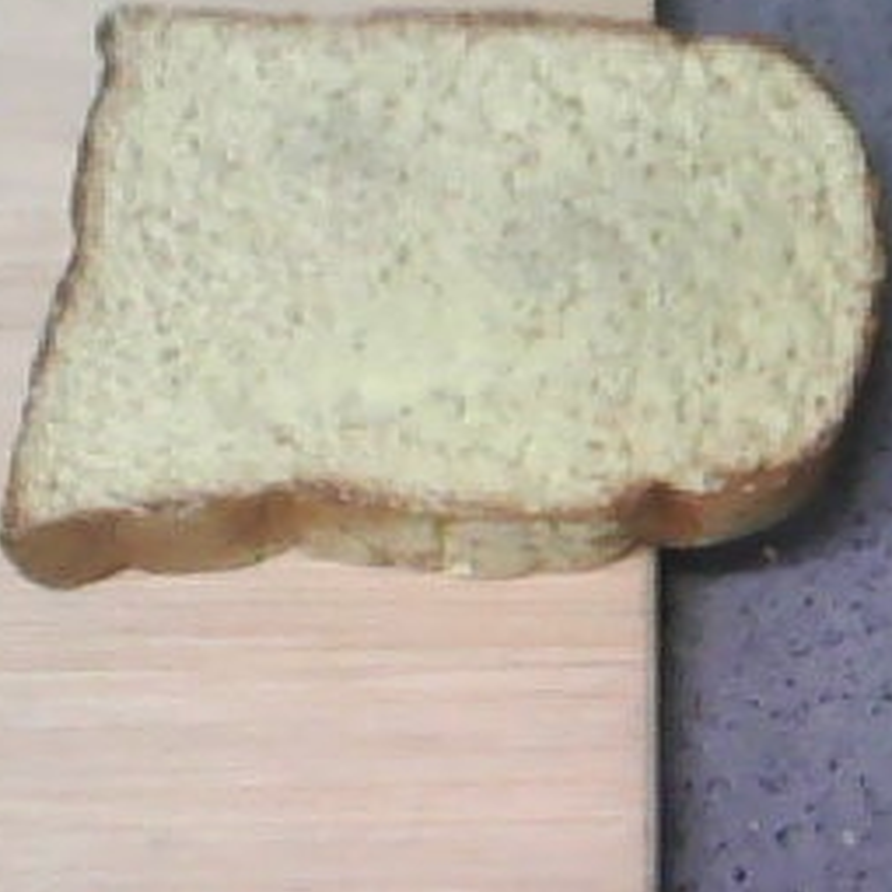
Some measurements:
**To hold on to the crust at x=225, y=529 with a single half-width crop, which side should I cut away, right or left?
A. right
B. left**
A.

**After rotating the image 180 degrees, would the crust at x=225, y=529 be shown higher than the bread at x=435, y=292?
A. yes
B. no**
A.

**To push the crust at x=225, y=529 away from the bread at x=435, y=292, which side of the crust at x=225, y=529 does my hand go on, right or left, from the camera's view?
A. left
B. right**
B.

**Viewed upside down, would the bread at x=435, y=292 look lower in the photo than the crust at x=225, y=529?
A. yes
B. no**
A.

